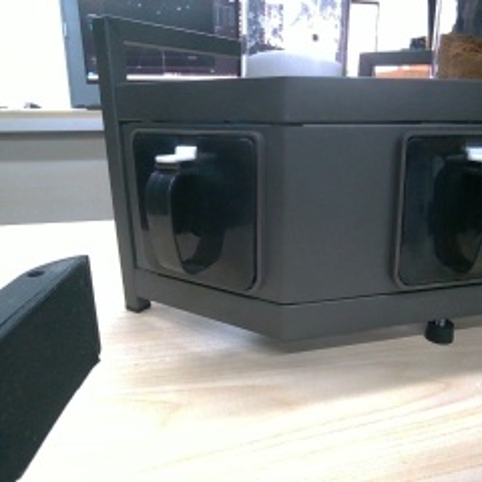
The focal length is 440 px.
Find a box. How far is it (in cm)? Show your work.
Location: (330, 201)
Endpoints: (339, 333), (362, 79)
Span in pixels = sqrt((362 - 339)^2 + (333 - 79)^2) = 255 px
True span ≈ 9.2 cm
Distance from the camera = focal length * true span / span in pixels = 440 * 9.2 / 255 = 15.9 cm
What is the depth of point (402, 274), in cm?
16.8
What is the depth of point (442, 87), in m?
0.154
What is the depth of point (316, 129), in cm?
14.3
